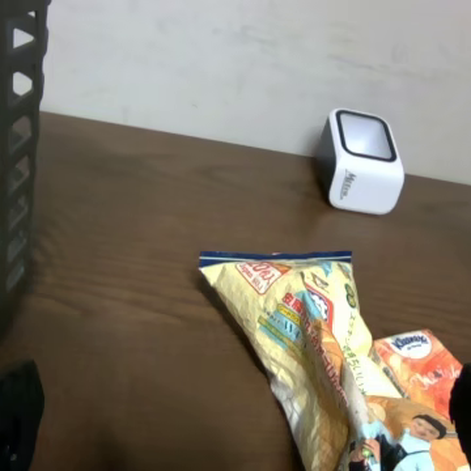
Operator: Tell me the sideways offset of the white barcode scanner relative to the end effector. (Unit: mm)
Robot: 129 millimeters to the right.
Operator: By how much should the gripper move forward to bring its tips level with the white barcode scanner in mm?
Robot: 414 millimeters.
